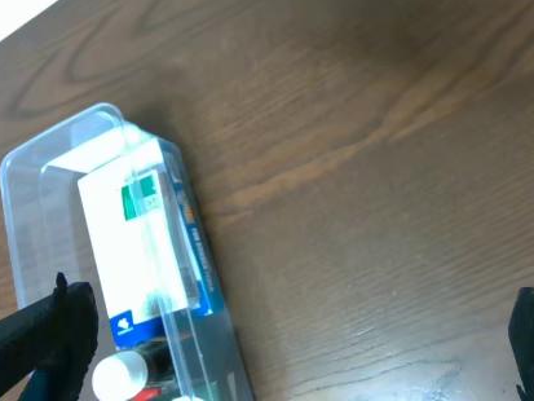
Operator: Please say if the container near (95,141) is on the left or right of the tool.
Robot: left
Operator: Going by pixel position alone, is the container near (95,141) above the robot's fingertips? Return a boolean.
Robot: true
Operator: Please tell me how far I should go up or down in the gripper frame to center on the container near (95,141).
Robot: 2.5 inches down
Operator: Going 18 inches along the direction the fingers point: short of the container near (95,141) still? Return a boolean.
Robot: false
